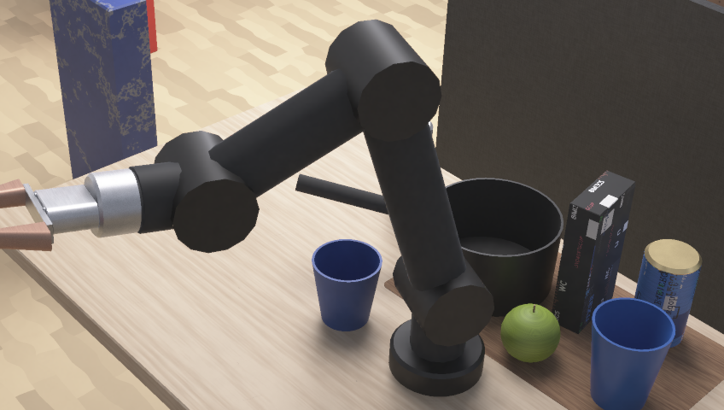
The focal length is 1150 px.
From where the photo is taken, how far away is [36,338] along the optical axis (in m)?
2.35

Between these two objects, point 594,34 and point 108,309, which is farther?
point 594,34

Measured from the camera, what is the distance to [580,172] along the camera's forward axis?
1.97 meters

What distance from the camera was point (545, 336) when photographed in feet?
4.31

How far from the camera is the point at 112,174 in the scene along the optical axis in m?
1.06

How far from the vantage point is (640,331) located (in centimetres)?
129.8

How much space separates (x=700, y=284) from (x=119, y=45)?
1.26m

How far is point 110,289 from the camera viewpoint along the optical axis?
1.44 metres

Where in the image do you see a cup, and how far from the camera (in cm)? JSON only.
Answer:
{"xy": [346, 296], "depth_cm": 134.4}

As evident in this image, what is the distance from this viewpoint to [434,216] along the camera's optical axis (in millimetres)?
1170

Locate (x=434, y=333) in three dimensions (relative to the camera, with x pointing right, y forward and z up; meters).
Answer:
(0.078, 1.244, -0.139)

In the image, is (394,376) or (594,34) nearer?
(394,376)

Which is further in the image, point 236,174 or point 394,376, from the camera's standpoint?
point 394,376

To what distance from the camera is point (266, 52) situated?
11.245ft

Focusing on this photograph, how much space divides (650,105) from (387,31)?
0.83 meters

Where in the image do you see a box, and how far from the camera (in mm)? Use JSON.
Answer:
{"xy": [592, 249], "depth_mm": 1323}

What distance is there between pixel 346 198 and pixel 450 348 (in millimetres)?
253

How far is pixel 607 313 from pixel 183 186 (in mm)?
512

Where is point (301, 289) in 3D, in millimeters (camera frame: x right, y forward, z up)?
(-76, 1449, -107)
